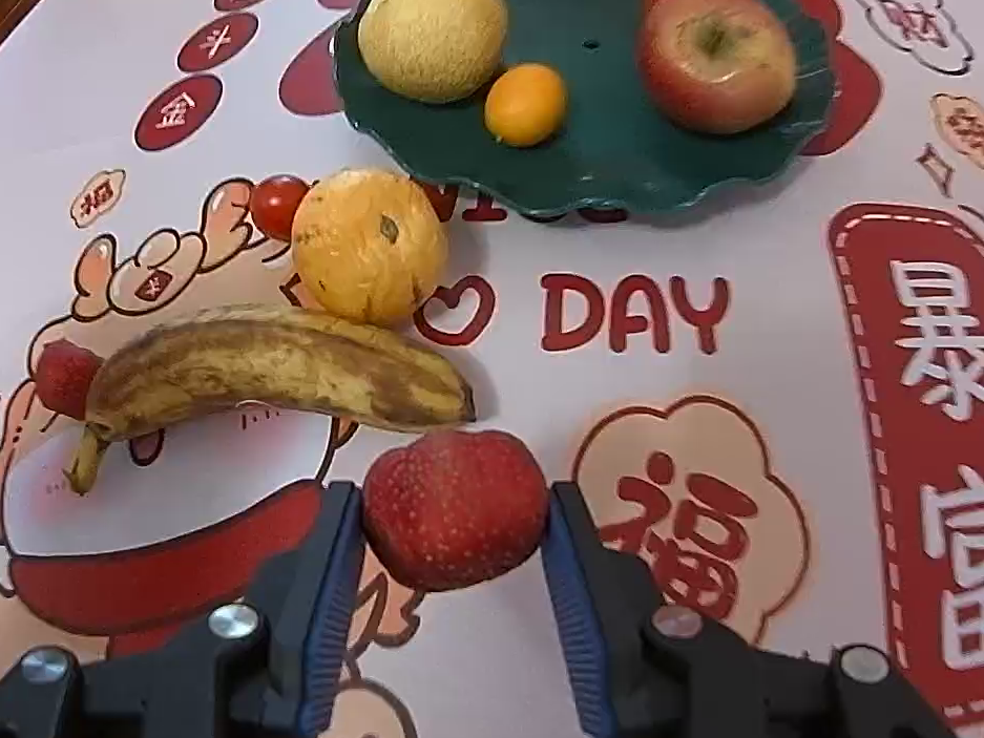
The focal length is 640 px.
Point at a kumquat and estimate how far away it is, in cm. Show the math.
Location: (528, 105)
Endpoints: (484, 105), (567, 105)
Size in the image = 567 - 484 = 83 px
Actual size ≈ 3.4 cm
Depth = focal length * actual size / size in the image = 640 * 3.4 / 83 = 26.2 cm
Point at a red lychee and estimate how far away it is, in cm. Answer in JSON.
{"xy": [454, 509], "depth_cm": 10.6}
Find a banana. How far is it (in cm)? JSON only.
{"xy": [281, 371], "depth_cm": 20.0}
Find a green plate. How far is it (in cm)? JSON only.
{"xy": [607, 184], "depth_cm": 24.3}
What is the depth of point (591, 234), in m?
0.244
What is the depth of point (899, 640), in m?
0.152
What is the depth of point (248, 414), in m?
0.228
